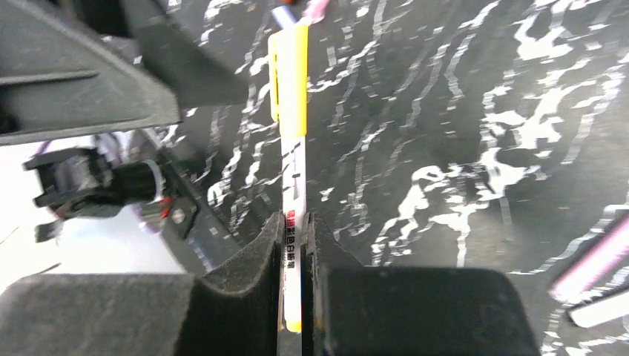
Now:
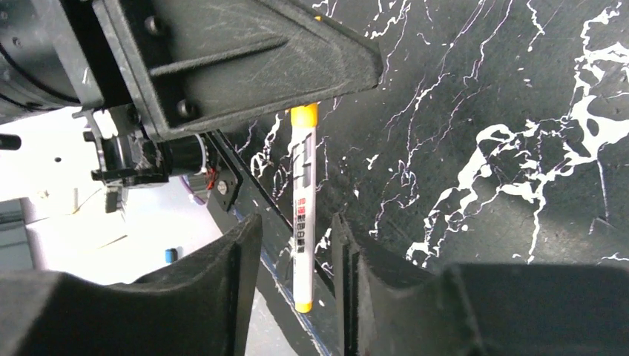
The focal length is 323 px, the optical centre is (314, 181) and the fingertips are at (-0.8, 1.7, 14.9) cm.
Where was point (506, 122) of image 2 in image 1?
[435, 164]
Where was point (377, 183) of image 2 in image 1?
[330, 213]
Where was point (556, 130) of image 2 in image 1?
[472, 172]
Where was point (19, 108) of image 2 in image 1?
out of view
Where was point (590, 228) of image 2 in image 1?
[501, 250]
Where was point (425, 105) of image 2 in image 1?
[371, 147]
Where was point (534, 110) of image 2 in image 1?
[454, 156]
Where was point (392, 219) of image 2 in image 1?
[346, 245]
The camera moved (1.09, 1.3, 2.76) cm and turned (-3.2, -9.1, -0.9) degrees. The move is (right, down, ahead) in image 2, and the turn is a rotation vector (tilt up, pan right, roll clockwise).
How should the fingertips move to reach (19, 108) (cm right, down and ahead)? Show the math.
In image 1: out of view, so can't triangulate
Depth by eye ~ 14.9 cm
Right of the camera ~ -13.8 cm
Down from the camera ~ -3.4 cm
Offset = (right, down, depth) - fingertips = (-13.8, -3.4, 14.9) - (-0.8, 1.7, 14.9) = (-13.0, -5.1, 0.0) cm
Would the fingertips close on that exact spot? no
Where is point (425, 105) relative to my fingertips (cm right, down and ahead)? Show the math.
In image 1: (371, 147)
Lens distortion: small
Corrected for the turn = (371, 147) rotated by (3.2, 9.1, 0.9) degrees = (427, 128)
Shift in y = 128 - 105 = 23 px
Pixels from centre = 128 - 181 = -53 px
Depth = (focal length * move down - pixels from centre * move ahead) / shift = (323 * 1.3 - (-53) * 2.76) / 23 = (419.9 - (-146.28)) / 23 = 566.18 / 23 = 24.6 cm
Right of the camera = (x - centre x) * depth / focal length = (425 - 314) * 24.6 / 323 = 8.5 cm
Down from the camera = (y - centre y) * depth / focal length = (105 - 181) * 24.6 / 323 = -5.8 cm
Offset = (right, down, depth) - fingertips = (8.5, -5.8, 24.6) - (-0.8, 1.7, 14.9) = (9.3, -7.5, 9.7) cm
Would the fingertips close on that exact spot? no
